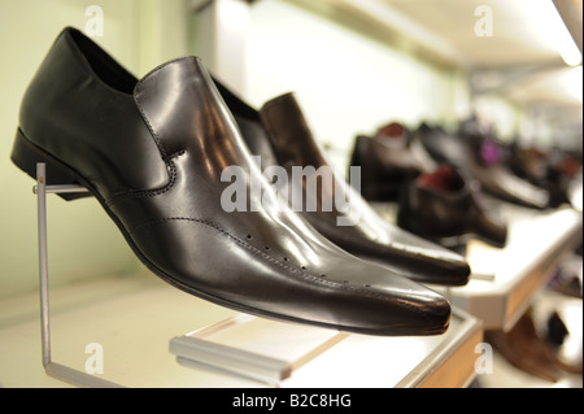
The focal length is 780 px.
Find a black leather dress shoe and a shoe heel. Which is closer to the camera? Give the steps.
Black leather dress shoe: pixel (183, 196), depth ≈ 45.2 cm
Shoe heel: pixel (53, 166), depth ≈ 52.3 cm
Depths: 45.2 < 52.3
Answer: black leather dress shoe
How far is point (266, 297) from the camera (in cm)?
41.8
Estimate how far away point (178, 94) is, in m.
0.466
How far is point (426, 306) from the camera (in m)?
0.402
